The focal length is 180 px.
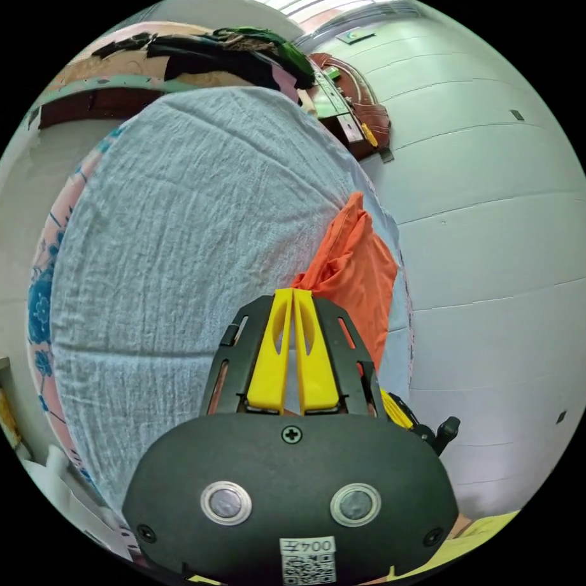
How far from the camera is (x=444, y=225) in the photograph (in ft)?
3.387

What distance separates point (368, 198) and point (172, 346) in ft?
2.992

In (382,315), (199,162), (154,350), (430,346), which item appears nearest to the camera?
(154,350)

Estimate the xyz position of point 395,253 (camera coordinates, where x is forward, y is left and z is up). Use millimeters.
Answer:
(990, -629, 245)

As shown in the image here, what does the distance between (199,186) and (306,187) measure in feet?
0.831

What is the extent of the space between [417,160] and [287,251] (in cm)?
169.2

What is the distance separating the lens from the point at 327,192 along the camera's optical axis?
1.427ft

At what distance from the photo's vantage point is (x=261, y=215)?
0.261 meters

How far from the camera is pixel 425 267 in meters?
1.178

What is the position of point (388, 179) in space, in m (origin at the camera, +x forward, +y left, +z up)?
(1.266, -0.844, 0.998)

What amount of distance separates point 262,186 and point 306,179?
0.515ft

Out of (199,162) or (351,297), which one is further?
(351,297)

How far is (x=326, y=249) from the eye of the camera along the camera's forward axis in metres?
0.344

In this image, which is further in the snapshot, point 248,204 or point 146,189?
point 248,204

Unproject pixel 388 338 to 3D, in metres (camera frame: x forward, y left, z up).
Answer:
(0.645, -0.381, -0.180)

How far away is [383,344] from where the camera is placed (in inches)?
20.71

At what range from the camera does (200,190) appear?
18.9cm

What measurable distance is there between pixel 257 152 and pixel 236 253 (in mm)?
213

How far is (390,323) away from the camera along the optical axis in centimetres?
69.2

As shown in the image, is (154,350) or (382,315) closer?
(154,350)

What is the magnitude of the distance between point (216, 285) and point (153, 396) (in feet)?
0.450

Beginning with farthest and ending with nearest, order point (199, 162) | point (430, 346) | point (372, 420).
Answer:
point (430, 346)
point (199, 162)
point (372, 420)

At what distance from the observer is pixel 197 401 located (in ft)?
0.504
